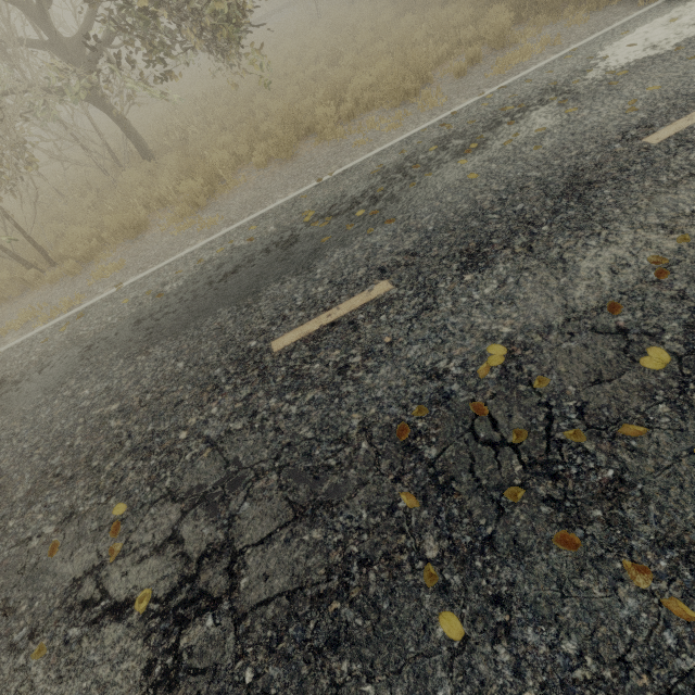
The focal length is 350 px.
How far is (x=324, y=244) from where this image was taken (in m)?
4.89

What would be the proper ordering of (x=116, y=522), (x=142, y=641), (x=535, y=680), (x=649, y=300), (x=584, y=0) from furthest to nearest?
(x=584, y=0) > (x=116, y=522) > (x=649, y=300) > (x=142, y=641) > (x=535, y=680)

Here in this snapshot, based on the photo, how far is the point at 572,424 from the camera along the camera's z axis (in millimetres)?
2494

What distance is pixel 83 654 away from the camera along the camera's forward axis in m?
2.54

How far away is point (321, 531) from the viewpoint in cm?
256

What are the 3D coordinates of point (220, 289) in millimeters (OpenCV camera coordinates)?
(-1829, -840, 5023)

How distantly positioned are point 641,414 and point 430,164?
4544 mm

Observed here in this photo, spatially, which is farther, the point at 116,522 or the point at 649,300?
the point at 116,522

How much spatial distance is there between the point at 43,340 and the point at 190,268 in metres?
2.74

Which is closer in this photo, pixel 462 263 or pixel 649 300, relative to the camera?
pixel 649 300

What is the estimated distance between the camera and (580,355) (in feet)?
9.09

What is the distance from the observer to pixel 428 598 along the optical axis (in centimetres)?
215

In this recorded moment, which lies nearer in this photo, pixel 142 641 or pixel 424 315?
pixel 142 641

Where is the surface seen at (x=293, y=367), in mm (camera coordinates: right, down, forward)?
(-557, 208, 3602)

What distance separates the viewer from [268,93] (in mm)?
11781

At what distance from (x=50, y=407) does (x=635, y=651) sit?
237 inches

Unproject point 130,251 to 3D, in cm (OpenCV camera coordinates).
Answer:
(-476, -211, 764)

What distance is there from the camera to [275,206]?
6387mm

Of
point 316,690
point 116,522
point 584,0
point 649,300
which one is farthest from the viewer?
point 584,0

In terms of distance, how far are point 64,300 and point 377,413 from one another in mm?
6833

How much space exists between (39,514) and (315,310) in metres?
3.44

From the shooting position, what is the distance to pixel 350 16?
1670 cm

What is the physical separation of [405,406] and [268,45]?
2454cm
